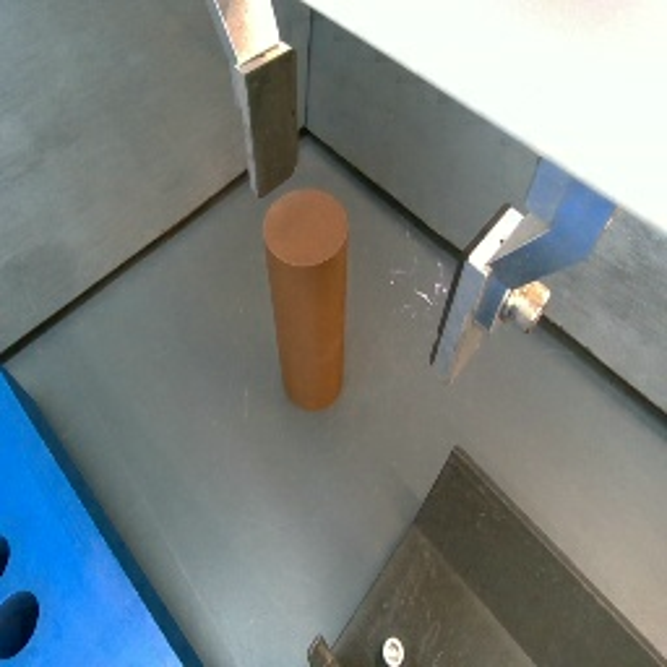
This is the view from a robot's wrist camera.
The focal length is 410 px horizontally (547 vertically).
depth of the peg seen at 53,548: 17.5 centimetres
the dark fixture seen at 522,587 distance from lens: 19.3 centimetres
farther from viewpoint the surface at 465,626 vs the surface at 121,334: the surface at 121,334
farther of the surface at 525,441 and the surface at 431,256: the surface at 431,256
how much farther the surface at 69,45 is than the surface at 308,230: 9.4 centimetres
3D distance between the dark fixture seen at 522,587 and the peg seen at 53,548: 21.3 centimetres
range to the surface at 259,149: 13.4 centimetres
